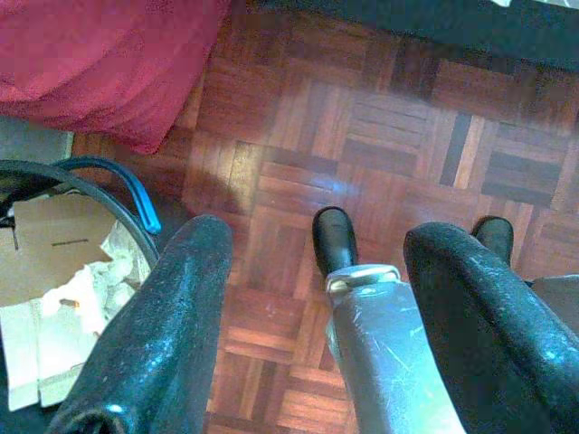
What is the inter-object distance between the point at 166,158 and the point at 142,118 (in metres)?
0.150

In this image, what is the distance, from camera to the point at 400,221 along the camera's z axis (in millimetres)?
640

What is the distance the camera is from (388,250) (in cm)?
64.5

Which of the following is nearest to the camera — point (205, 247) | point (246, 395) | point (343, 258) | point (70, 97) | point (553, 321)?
point (553, 321)

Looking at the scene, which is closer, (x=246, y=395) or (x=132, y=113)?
(x=132, y=113)

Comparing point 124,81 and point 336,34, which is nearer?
point 124,81

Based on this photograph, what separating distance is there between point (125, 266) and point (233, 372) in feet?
1.098

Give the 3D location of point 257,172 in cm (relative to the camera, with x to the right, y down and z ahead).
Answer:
(-5.9, -7.6, 64.4)

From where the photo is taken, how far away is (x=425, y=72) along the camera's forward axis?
612 millimetres

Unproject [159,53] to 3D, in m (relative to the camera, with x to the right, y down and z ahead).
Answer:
(-0.163, -0.201, 0.449)

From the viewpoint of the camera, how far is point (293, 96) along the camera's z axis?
0.623 metres

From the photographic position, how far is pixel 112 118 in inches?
17.76

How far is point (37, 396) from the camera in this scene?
1.388ft

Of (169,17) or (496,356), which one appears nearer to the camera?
(496,356)

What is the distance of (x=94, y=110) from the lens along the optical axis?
1.346ft

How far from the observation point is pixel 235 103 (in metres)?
0.630

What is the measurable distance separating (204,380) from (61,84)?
0.376 metres

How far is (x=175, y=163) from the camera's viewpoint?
65.1 cm

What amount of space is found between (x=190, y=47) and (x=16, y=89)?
0.830 ft

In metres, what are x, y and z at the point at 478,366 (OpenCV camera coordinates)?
(0.035, 0.028, 0.067)

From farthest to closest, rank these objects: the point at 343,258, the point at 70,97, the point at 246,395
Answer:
the point at 246,395 > the point at 343,258 > the point at 70,97

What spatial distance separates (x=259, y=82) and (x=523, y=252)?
1.803 feet

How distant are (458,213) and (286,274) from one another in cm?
32.2
